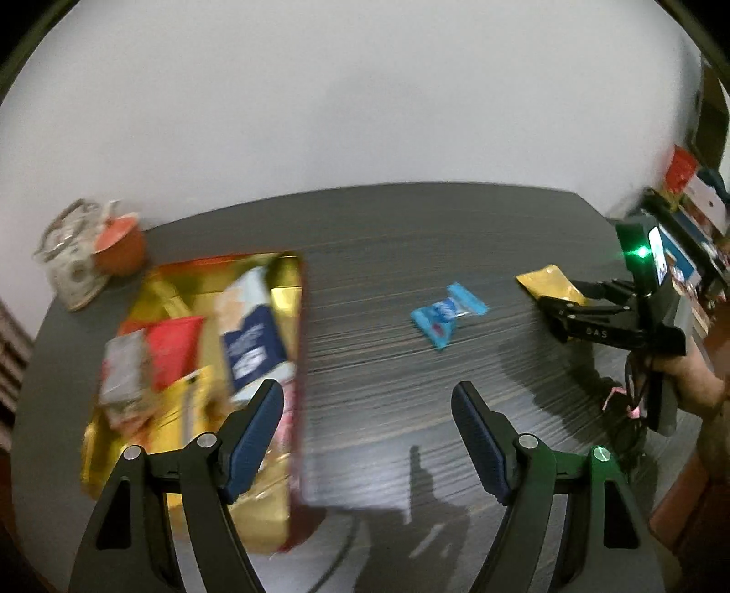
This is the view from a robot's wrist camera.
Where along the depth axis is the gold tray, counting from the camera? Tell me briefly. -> That's 26.8 cm.
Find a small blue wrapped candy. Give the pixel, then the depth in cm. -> 445,316, 23.5 cm
